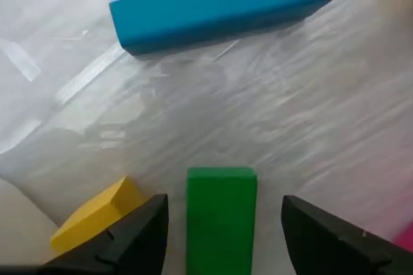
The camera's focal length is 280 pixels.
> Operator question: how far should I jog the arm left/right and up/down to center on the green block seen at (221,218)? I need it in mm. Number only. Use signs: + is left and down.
(+2, +8)
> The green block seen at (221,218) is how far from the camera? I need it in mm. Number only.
115
